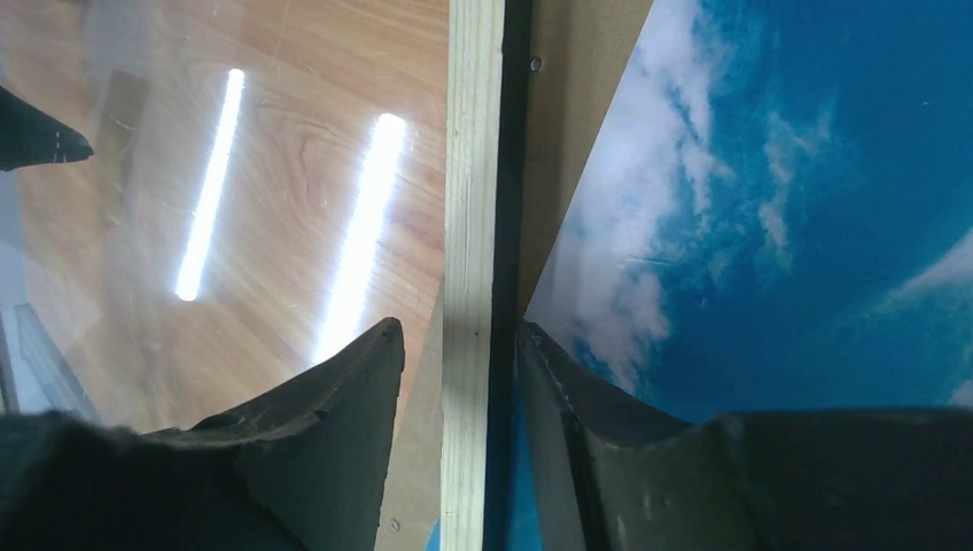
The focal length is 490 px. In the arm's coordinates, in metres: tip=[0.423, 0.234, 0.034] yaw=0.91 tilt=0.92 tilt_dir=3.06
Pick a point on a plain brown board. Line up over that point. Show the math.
Plain brown board: pixel (574, 103)
Going straight down, the gripper lands at: (465, 330)
Gap right in the image ≈ 0.030 m
Gap up in the image ≈ 0.065 m
Image right, in the arm's axes = (cos(yaw), sin(yaw)) = (cos(0.91), sin(0.91)) = (0.614, 0.790)
Image up, in the arm's axes = (-sin(yaw), cos(yaw)) = (-0.790, 0.614)
Move = gap right × image right + gap up × image up = 0.030 × (0.614, 0.790) + 0.065 × (-0.790, 0.614) = (-0.033, 0.064) m
Target = tip + move = (0.423, 0.234) + (-0.033, 0.064) = (0.390, 0.298) m
Distance to move = √((-0.033)² + 0.064²) = 0.072 m
Lined up before moving (within 0.02 m)? 0.072 ≥ 0.02, so no
